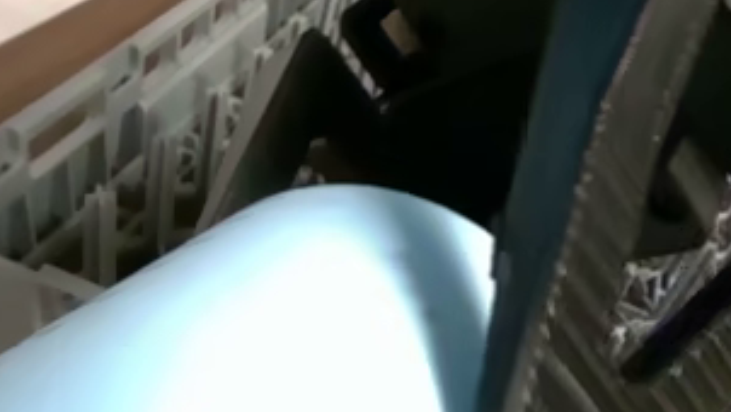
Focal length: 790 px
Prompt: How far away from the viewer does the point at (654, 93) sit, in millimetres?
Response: 78 mm

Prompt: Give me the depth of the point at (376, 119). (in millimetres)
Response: 148 mm

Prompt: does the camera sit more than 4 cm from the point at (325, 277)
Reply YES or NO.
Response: YES

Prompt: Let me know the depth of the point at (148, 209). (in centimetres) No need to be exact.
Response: 50 cm

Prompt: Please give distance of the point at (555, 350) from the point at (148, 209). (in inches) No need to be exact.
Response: 18 in

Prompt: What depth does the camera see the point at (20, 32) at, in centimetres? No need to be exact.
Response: 63 cm

